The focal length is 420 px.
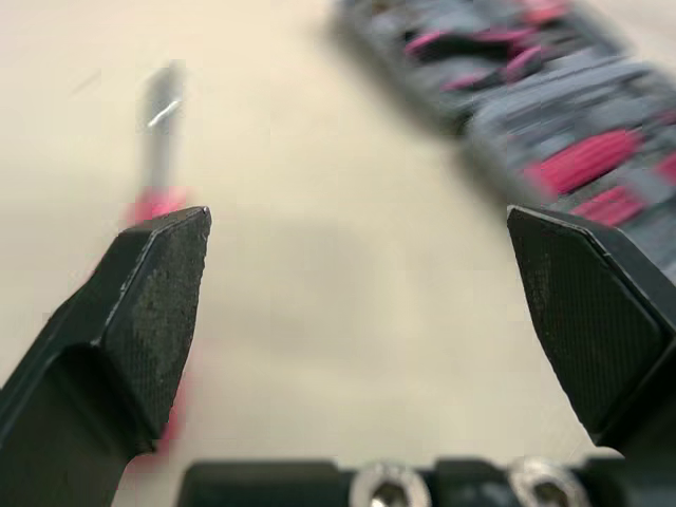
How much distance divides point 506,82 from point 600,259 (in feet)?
0.711

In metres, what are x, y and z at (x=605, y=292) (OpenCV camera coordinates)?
(0.042, 0.006, 0.063)

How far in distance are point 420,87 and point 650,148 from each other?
14.3cm

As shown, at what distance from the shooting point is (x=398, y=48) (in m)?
0.239

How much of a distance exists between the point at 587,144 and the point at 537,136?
0.101 feet

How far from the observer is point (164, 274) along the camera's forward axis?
0.069m

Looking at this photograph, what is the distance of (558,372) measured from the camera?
7.7cm

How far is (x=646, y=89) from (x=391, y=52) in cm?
18.0

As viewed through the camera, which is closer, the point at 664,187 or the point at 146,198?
the point at 146,198

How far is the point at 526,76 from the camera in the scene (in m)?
0.255

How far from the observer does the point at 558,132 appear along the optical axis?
22.5cm

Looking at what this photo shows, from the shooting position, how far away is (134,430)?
0.208 ft

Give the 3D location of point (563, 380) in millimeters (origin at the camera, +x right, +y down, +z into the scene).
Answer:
(41, 24, 75)

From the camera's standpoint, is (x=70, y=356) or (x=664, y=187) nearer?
(x=70, y=356)

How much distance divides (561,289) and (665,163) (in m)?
0.222

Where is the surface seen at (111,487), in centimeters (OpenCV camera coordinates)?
(-3.4, 3.5, 6.1)

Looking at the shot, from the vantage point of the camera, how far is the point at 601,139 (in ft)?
0.743

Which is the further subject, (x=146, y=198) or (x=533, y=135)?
(x=533, y=135)

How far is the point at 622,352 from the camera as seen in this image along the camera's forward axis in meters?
0.060

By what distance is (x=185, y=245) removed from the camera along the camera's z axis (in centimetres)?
8.0

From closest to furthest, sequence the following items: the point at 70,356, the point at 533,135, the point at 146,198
the point at 70,356 → the point at 146,198 → the point at 533,135

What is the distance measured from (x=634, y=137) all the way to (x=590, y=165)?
0.052 m

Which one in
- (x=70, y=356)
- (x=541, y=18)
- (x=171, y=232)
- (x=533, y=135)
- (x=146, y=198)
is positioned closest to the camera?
(x=70, y=356)
